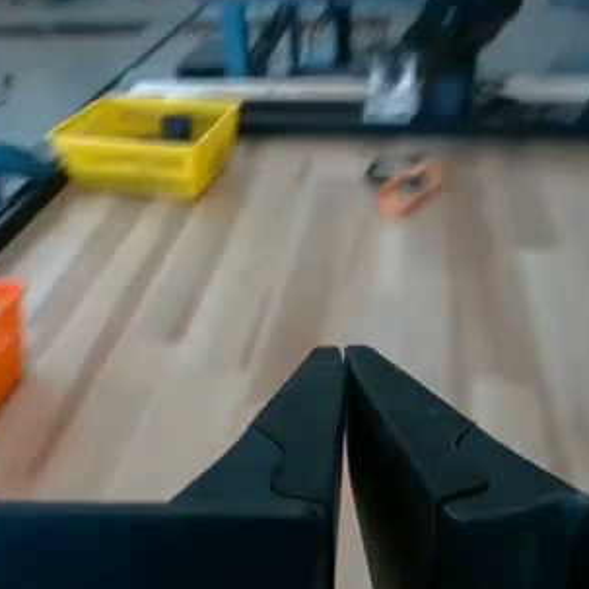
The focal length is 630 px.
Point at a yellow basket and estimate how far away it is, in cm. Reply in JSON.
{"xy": [119, 158], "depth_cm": 55.8}
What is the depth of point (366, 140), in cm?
65.3
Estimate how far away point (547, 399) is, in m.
0.347
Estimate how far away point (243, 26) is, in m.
1.687
